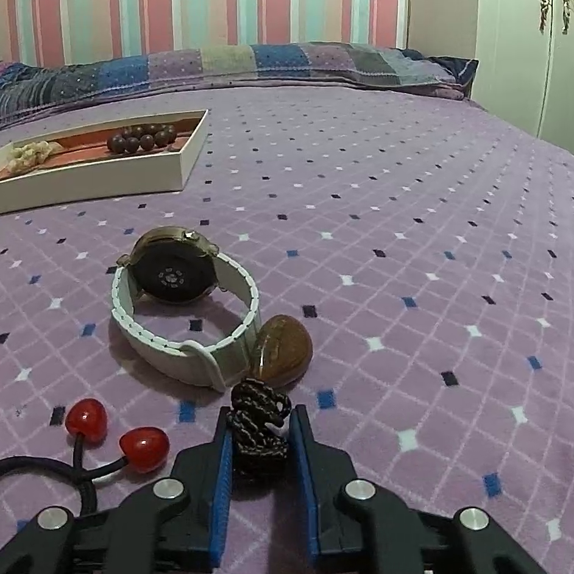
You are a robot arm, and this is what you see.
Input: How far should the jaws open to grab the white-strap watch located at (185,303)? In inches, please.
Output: 2.2 inches.
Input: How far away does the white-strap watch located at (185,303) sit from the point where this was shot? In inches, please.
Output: 7.2 inches.
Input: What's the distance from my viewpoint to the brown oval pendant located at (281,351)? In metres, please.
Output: 0.137 metres.
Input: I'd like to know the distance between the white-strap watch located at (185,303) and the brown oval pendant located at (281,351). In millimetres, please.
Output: 67 millimetres.
